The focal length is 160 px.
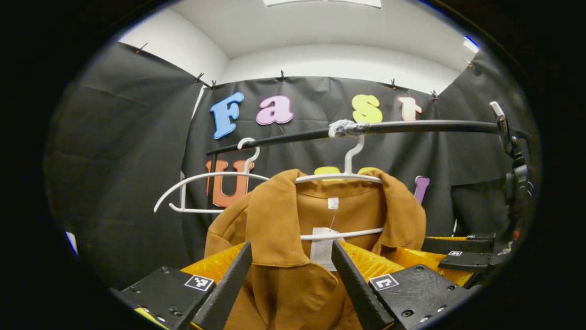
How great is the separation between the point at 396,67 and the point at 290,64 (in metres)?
1.151

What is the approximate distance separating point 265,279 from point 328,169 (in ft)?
2.122

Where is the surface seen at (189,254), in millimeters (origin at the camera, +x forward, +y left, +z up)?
(713, 656, -615)

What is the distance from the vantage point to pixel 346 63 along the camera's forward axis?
1.310m

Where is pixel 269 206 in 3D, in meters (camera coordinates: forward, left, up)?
(0.175, 0.026, -0.051)

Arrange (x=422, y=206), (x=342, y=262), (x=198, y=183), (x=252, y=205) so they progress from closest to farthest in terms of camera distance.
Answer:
(x=342, y=262) < (x=252, y=205) < (x=422, y=206) < (x=198, y=183)

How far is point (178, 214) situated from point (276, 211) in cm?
92.5

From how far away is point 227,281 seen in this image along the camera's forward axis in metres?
0.068

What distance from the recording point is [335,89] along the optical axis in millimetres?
868

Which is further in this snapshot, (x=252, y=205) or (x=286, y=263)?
(x=252, y=205)

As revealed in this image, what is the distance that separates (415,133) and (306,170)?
649mm

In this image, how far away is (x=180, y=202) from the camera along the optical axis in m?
0.783

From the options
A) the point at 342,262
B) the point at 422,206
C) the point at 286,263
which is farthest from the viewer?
the point at 422,206

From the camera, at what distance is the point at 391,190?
192 millimetres

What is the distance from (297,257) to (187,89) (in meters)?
1.290

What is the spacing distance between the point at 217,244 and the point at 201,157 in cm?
87.3

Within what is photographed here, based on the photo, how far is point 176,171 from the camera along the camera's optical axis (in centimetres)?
79.8

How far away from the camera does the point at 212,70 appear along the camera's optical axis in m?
1.563

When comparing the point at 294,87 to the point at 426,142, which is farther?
the point at 294,87

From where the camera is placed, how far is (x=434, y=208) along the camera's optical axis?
58.6 centimetres

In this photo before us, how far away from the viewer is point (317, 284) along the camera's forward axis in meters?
0.146

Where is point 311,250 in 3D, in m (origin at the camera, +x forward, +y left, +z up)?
(0.195, -0.025, -0.133)
